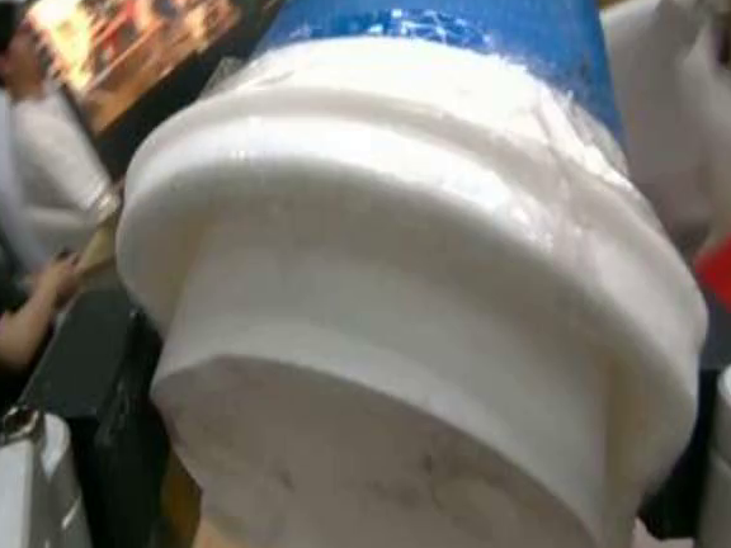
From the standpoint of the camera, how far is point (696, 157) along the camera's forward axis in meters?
0.41

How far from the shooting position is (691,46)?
38.7 cm

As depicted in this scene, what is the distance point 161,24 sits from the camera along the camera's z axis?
1.30 metres

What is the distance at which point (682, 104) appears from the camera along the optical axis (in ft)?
1.33

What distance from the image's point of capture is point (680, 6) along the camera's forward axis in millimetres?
384

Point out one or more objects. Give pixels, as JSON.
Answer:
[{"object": "cup", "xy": [437, 251]}]
